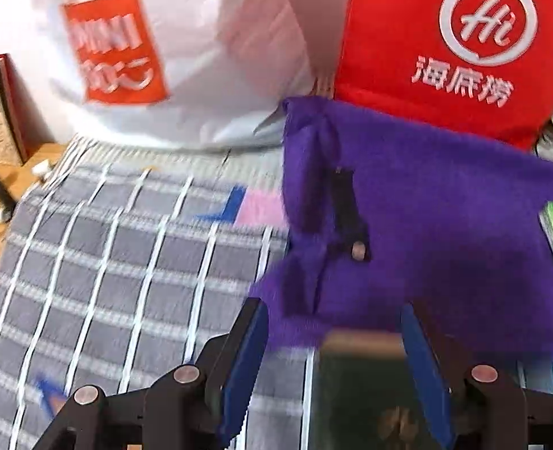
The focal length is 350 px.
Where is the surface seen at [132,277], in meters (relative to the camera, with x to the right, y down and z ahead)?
(-0.112, 0.040, 0.253)

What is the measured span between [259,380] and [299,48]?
25.8 centimetres

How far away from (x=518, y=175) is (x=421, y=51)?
0.17 m

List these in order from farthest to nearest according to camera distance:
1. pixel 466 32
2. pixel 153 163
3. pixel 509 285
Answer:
pixel 153 163 → pixel 509 285 → pixel 466 32

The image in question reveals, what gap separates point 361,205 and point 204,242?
0.436 ft

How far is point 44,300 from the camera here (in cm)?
23.5

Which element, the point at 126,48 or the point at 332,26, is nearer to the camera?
the point at 126,48

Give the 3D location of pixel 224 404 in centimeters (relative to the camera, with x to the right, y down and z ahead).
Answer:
(-1.3, 4.0, 7.2)

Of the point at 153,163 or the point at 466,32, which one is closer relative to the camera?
the point at 466,32

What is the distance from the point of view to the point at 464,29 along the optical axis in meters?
0.22

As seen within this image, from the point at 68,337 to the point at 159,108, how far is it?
0.18 m

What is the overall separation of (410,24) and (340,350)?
245 mm

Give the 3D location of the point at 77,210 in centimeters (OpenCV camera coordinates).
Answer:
(-17.8, -1.2, 27.4)

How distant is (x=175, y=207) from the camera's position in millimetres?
284

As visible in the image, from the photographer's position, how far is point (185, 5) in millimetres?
171

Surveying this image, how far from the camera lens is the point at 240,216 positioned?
28.3 centimetres

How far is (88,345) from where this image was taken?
222 millimetres

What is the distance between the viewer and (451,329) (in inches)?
9.10

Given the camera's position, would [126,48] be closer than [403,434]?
No

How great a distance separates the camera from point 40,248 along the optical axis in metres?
0.25

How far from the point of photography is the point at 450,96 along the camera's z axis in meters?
0.28

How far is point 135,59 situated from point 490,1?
0.864ft

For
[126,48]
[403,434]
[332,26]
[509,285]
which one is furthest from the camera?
[332,26]
